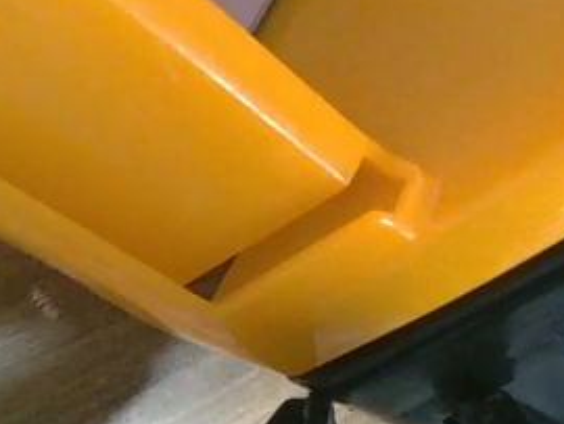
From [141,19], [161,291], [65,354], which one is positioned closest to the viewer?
[141,19]

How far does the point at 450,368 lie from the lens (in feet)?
0.279

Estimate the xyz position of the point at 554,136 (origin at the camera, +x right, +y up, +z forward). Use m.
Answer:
(0.021, 0.006, 0.062)

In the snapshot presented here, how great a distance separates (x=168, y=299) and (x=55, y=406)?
3.3 centimetres

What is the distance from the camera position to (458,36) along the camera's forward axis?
73mm

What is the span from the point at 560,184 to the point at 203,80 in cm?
2.9

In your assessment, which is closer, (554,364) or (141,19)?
(141,19)

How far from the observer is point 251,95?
6.4 cm

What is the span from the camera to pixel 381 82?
79mm

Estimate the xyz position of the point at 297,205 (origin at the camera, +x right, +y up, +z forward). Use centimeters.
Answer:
(0.1, 0.1, 7.2)

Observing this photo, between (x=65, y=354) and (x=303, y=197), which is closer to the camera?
(x=303, y=197)

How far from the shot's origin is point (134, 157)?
0.068 metres

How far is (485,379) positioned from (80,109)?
2.01 inches

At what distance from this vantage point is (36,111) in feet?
0.213

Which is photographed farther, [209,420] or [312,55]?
[209,420]

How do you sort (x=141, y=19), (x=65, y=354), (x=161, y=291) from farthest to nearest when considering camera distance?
1. (x=65, y=354)
2. (x=161, y=291)
3. (x=141, y=19)

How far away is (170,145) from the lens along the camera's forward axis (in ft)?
0.220

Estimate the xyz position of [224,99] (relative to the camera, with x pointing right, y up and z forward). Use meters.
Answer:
(-0.004, 0.009, 0.063)

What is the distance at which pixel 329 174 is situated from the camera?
6.9 centimetres

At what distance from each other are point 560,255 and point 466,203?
1.1 cm

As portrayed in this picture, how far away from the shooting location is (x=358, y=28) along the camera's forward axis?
85mm

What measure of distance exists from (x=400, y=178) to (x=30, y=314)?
0.172 ft
